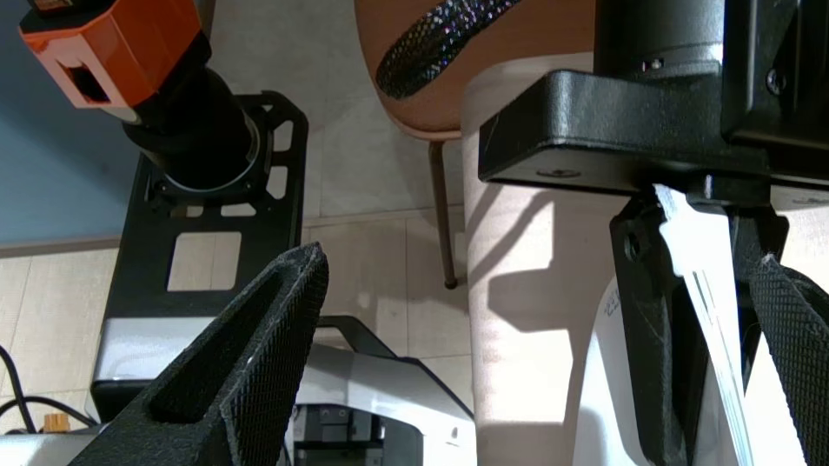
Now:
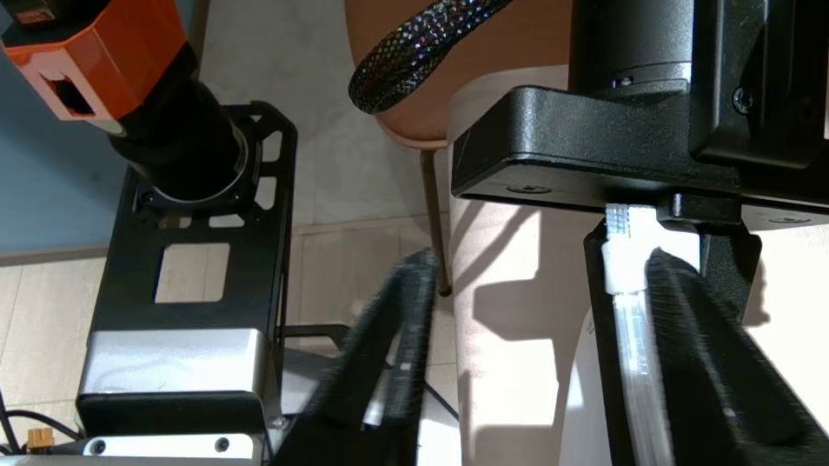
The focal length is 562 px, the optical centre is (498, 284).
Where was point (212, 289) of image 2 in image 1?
[221, 278]
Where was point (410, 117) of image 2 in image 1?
[419, 108]
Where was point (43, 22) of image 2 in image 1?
[61, 8]
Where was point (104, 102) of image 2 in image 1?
[120, 89]
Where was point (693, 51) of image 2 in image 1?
[724, 32]
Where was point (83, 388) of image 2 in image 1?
[98, 374]
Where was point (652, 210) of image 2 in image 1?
[682, 193]
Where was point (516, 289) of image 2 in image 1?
[531, 279]
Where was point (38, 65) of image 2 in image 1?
[55, 52]
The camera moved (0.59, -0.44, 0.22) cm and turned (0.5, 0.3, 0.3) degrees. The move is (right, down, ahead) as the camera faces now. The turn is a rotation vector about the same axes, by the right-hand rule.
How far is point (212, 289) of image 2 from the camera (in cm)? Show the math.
Match in image 1: (221, 278)
Lens distortion: small
Without the rotation = (221, 278) rotated by (-0.5, -0.3, -0.3) degrees = (217, 284)
Disparity in x = 217 - 212 = 5 px, too small to triangulate
Depth ~ 50.4 cm
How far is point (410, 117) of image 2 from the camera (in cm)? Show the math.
Match in image 1: (419, 108)
Lens distortion: small
Without the rotation = (419, 108) rotated by (-0.5, -0.3, -0.3) degrees = (415, 114)
Disparity in x = 415 - 410 = 5 px, too small to triangulate
Depth ~ 71.0 cm
